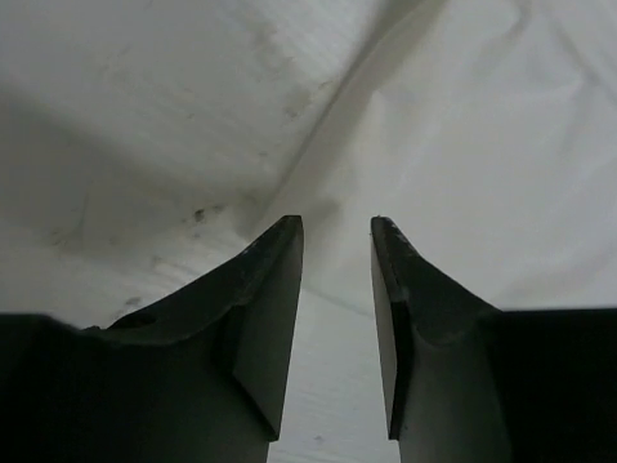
Operator: How should I move, left or right, to get my gripper in line with the white fabric seen at <537, 125>?
Robot: right
Operator: Depth reading at the white fabric seen at <537, 125> in cm?
Robot: 20.7
